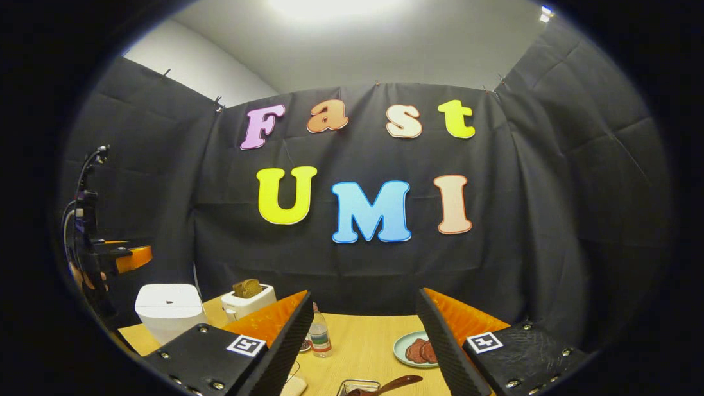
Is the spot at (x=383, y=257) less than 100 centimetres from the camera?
Yes.
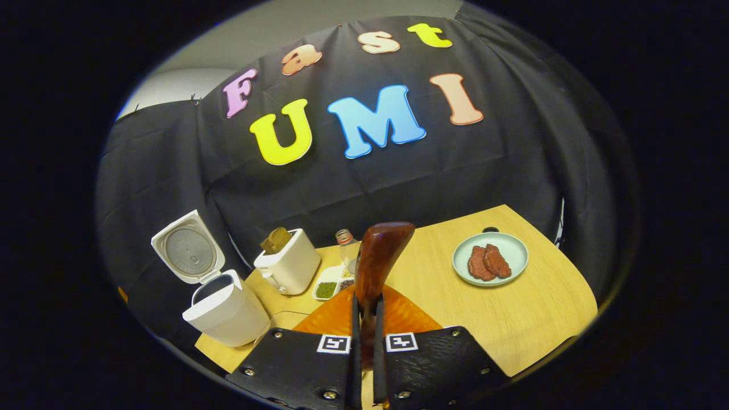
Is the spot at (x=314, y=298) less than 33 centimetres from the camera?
No.
